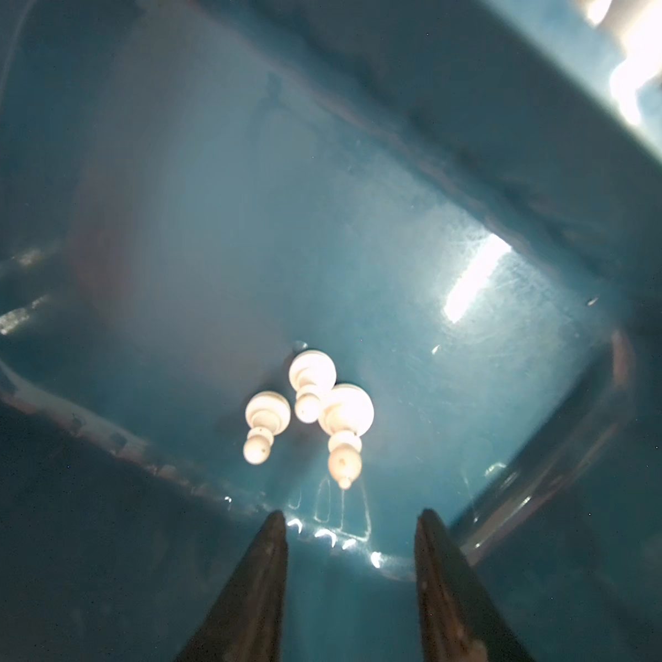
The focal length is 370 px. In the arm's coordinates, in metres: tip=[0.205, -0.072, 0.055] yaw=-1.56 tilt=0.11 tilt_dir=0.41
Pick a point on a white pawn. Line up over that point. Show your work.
White pawn: at (269, 407)
Going straight down, the gripper lands at: (345, 491)
Error right in the picture: about -0.028 m
Error up in the picture: about 0.009 m
Picture right, in the arm's axes = (cos(yaw), sin(yaw)) = (cos(-1.56), sin(-1.56)) = (0.011, -1.000)
Picture up, in the arm's axes = (-sin(yaw), cos(yaw)) = (1.000, 0.011)
Move = error right * picture right + error up * picture up = -0.028 * (0.011, -1.000) + 0.009 * (1.000, 0.011) = (0.009, 0.028) m
Goal = tip + move = (0.205, -0.072) + (0.009, 0.028) = (0.214, -0.044) m
Distance to move = sqrt(0.009^2 + 0.028^2) = 0.029 m
Lined up to begin with (within 0.02 m)? 0.029 >= 0.02, so no
